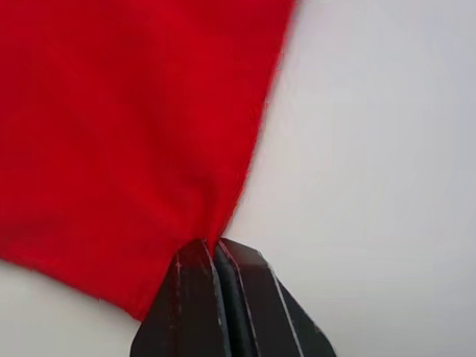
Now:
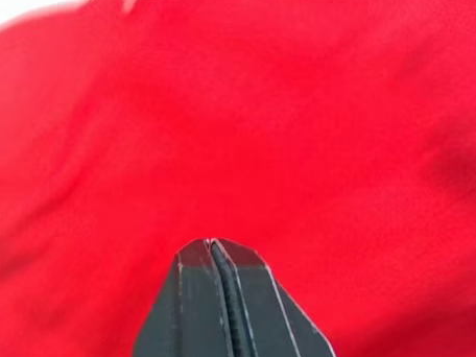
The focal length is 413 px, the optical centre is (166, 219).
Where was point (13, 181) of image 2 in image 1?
out of view
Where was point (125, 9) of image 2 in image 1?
out of view
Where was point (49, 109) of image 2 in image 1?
out of view
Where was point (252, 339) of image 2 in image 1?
on the gripper
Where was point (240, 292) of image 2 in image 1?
on the gripper
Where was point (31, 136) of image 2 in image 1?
out of view
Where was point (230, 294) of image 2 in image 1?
on the gripper
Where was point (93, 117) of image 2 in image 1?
out of view
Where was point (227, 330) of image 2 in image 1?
on the gripper
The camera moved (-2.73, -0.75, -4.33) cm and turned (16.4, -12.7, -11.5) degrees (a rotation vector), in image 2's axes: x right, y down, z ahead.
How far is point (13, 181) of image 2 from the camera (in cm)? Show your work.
In image 1: out of view, so can't triangulate
Depth by eye ≈ 18.6 cm
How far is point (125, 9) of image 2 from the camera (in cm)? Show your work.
In image 1: out of view, so can't triangulate
Depth by eye ≈ 21.4 cm
